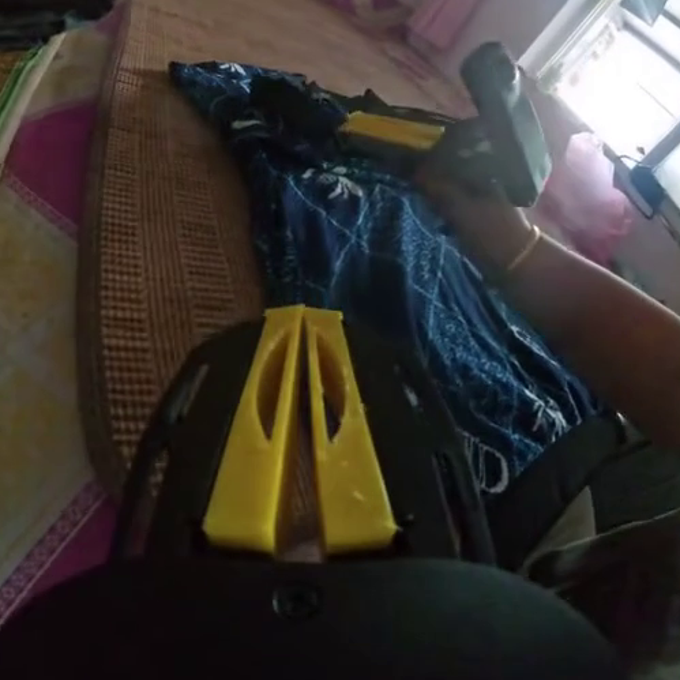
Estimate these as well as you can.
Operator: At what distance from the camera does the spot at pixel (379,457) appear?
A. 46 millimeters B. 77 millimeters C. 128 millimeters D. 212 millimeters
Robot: B. 77 millimeters
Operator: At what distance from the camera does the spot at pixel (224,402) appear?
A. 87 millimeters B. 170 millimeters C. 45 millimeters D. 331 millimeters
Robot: A. 87 millimeters
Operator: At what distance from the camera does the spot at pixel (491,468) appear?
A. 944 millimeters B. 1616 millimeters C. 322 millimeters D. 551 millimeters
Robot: C. 322 millimeters
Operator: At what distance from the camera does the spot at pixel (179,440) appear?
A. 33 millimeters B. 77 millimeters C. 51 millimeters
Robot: B. 77 millimeters
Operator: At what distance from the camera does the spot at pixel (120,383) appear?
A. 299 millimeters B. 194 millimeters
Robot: B. 194 millimeters
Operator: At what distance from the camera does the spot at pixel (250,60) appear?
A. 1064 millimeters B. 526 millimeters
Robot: B. 526 millimeters
